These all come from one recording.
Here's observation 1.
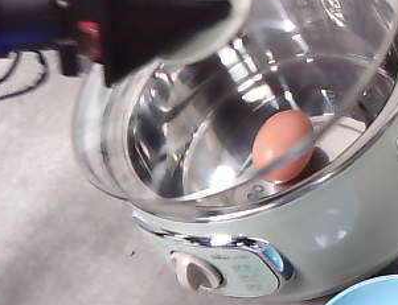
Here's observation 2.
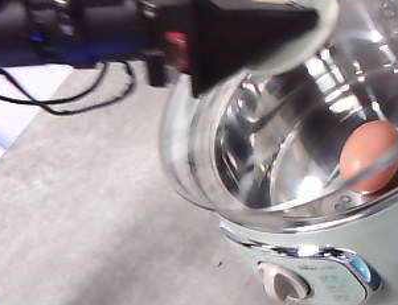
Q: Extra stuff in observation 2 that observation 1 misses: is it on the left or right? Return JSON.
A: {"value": "left"}
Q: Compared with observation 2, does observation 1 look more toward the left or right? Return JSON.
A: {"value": "right"}
